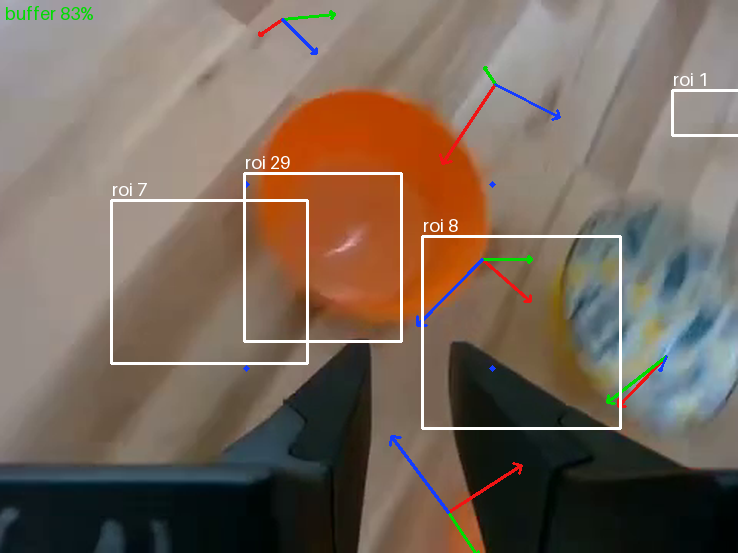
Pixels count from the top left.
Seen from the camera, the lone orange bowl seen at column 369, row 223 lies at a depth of 0.29 metres.
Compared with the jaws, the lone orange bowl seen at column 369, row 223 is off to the left.
